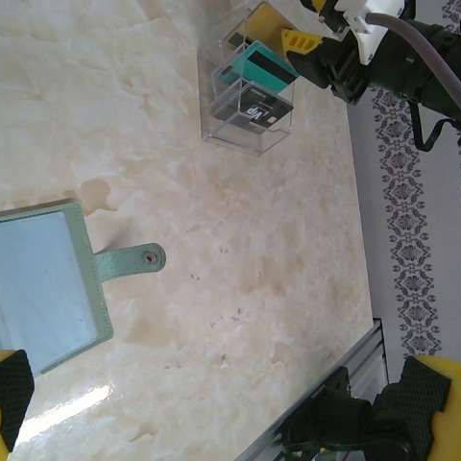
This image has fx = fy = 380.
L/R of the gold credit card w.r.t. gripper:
Right.
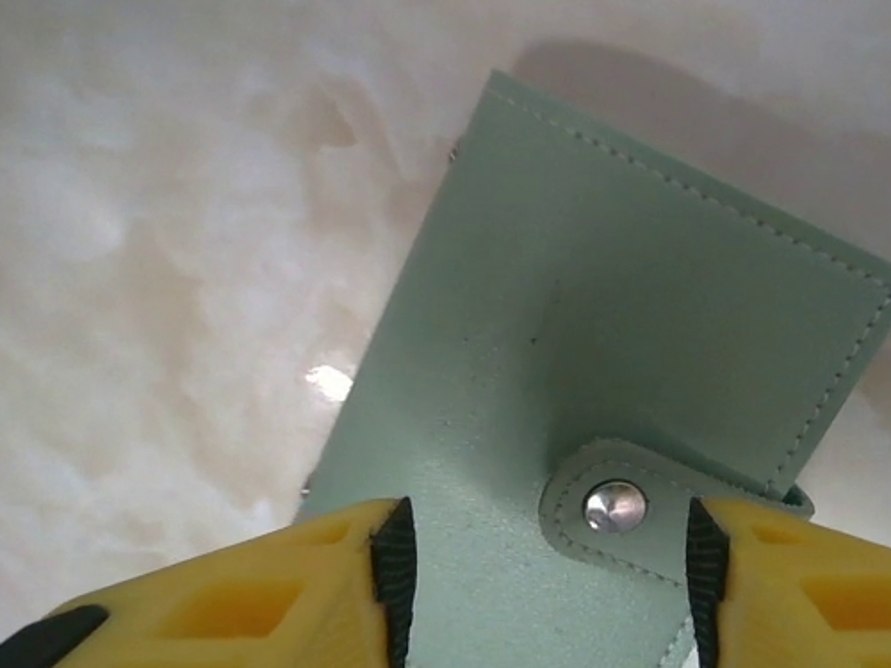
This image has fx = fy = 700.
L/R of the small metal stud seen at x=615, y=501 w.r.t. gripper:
Right.
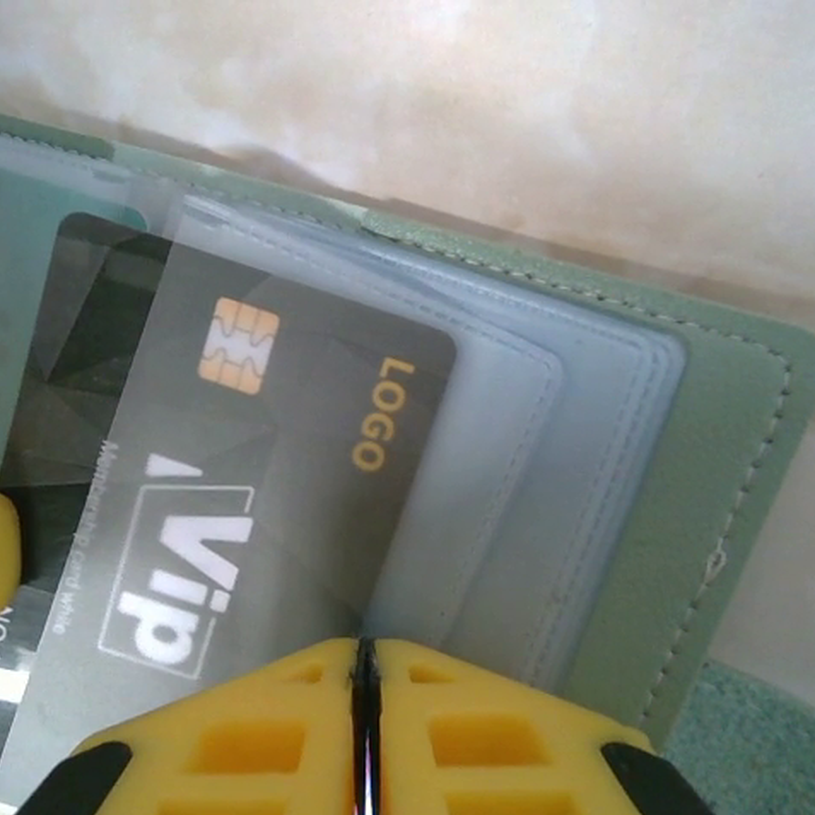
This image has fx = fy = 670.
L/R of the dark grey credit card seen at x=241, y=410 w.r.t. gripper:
Left.
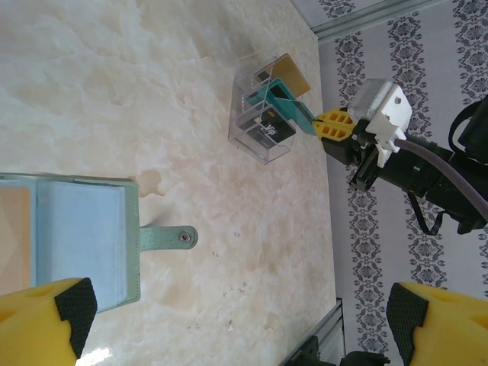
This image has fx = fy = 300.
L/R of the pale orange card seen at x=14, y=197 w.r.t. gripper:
Left.
